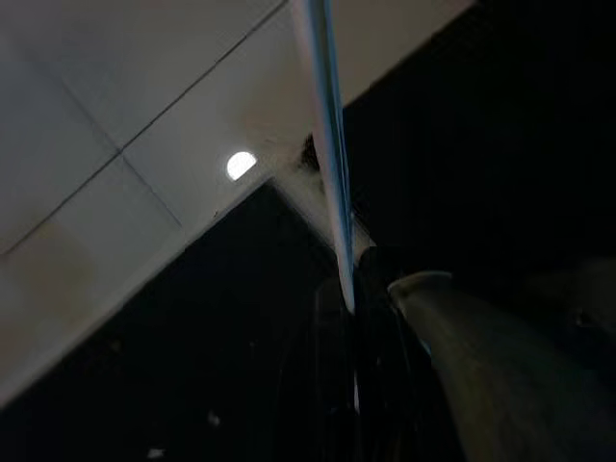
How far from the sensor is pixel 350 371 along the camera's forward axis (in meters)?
0.073

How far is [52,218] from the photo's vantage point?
730 millimetres

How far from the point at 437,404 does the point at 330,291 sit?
0.034m

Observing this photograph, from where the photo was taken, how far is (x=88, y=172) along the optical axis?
726mm

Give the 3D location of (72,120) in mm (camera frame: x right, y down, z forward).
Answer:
(-439, -201, 717)

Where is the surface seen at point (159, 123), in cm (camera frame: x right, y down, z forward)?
(-27.1, -18.9, 69.6)

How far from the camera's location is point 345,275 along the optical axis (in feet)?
0.306

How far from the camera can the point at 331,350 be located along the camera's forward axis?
7.6 cm

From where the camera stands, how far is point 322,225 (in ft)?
1.676

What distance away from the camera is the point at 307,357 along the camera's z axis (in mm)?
75

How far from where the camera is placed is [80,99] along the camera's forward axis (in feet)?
2.331

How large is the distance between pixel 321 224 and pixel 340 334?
0.433 m

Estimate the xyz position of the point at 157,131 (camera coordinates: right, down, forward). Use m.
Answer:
(-0.275, -0.176, 0.697)

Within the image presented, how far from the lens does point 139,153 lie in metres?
0.703
